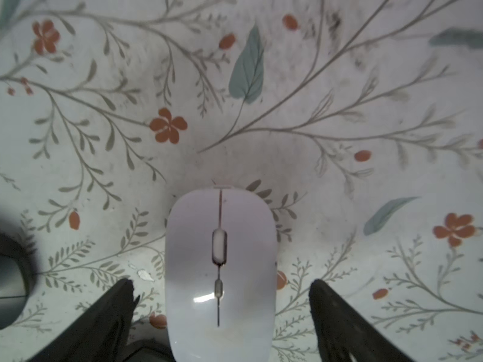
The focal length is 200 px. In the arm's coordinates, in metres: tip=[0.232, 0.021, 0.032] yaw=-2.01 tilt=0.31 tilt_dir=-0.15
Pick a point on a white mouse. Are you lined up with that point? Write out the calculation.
White mouse: at (221, 251)
Spot straight below the gripper: (222, 293)
Gap right in the picture ≈ -0.001 m
Gap up in the picture ≈ 0.019 m
Picture right, in the arm's axes = (cos(yaw), sin(yaw)) = (cos(-2.01), sin(-2.01)) = (-0.425, -0.905)
Picture up, in the arm's axes = (-sin(yaw), cos(yaw)) = (0.905, -0.425)
Move = gap right * picture right + gap up * picture up = -0.001 * (-0.425, -0.905) + 0.019 * (0.905, -0.425) = (0.018, -0.007) m
Target = tip + move = (0.232, 0.021) + (0.018, -0.007) = (0.250, 0.014) m
Distance to move = sqrt(0.018^2 + (-0.007)^2) = 0.019 m
Lined up (within 0.02 m)? 0.019 < 0.02, so yes
